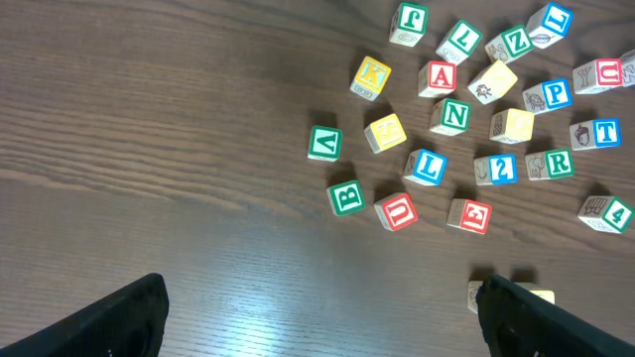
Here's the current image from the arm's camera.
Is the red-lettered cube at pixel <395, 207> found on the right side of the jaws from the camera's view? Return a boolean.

True

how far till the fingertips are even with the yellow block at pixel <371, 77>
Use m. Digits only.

0.270

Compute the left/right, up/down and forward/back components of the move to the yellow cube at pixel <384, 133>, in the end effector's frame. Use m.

right 0.065, then down 0.030, then forward 0.243

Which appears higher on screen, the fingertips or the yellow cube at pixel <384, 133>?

The yellow cube at pixel <384, 133>

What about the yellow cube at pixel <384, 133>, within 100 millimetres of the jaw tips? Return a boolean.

False

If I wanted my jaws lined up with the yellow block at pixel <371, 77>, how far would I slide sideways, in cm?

right 5.3

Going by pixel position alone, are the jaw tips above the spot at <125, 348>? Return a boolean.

True

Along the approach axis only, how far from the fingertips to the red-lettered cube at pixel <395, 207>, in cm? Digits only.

20.8

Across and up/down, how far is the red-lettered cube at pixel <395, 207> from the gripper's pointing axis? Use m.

right 0.076, then down 0.096

